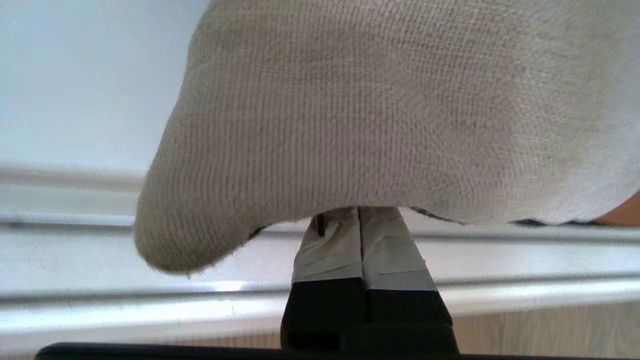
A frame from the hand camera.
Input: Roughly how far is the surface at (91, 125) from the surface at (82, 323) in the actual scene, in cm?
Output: Looks like 12.7 centimeters.
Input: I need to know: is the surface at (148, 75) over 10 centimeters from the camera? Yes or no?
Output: yes
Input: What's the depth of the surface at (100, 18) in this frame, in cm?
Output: 19.0 centimeters.
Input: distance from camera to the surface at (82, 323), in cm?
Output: Close to 20.8 centimeters.
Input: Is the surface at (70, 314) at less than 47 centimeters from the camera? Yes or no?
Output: yes
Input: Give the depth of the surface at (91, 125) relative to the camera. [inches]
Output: Depth: 7.8 inches.
